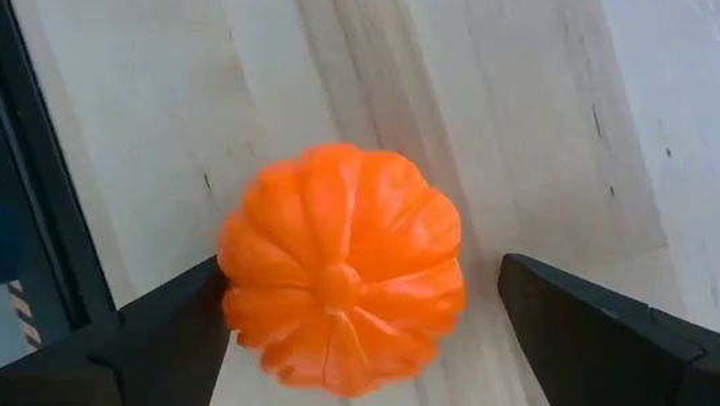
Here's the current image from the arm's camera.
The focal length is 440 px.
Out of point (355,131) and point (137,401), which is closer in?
point (137,401)
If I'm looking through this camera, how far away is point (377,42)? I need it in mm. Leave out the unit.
108
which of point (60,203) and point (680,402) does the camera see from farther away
point (60,203)
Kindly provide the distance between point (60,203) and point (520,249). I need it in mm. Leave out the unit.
118
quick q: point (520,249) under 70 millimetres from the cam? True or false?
False.
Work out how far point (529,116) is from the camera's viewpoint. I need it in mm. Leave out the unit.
109
